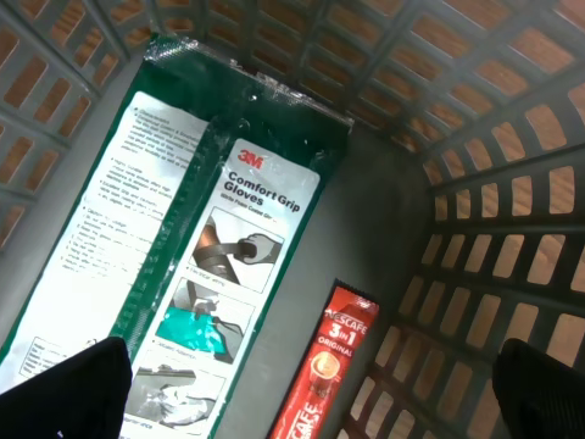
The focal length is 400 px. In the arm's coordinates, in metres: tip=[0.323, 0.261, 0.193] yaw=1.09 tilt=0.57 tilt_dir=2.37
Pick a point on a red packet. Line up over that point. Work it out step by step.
Red packet: at (350, 312)
Where the gripper would land: (259, 292)
Offset right in the picture ≈ 0.063 m
Offset up in the picture ≈ -0.015 m
Picture right, in the arm's axes = (cos(yaw), sin(yaw)) = (cos(1.09), sin(1.09)) = (0.462, 0.887)
Picture up, in the arm's axes = (-sin(yaw), cos(yaw)) = (-0.887, 0.462)
Move = offset right * picture right + offset up * picture up = 0.063 * (0.462, 0.887) + (-0.015) * (-0.887, 0.462) = (0.042, 0.049) m
Target = tip + move = (0.323, 0.261) + (0.042, 0.049) = (0.365, 0.310) m
Length of the move = sqrt(0.042^2 + 0.049^2) = 0.065 m
Already lined up (within 0.02 m)? 0.065 >= 0.02, so no
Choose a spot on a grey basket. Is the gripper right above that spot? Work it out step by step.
Grey basket: at (505, 217)
Where the gripper would land: (259, 292)
Offset right in the picture ≈ 0.129 m
Offset up in the picture ≈ 0.047 m
Picture right, in the arm's axes = (cos(yaw), sin(yaw)) = (cos(1.09), sin(1.09)) = (0.462, 0.887)
Picture up, in the arm's axes = (-sin(yaw), cos(yaw)) = (-0.887, 0.462)
Move = offset right * picture right + offset up * picture up = 0.129 * (0.462, 0.887) + 0.047 * (-0.887, 0.462) = (0.018, 0.136) m
Target = tip + move = (0.323, 0.261) + (0.018, 0.136) = (0.341, 0.397) m
Length of the move = sqrt(0.018^2 + 0.136^2) = 0.137 m
Lined up (within 0.02 m)? 0.137 >= 0.02, so no
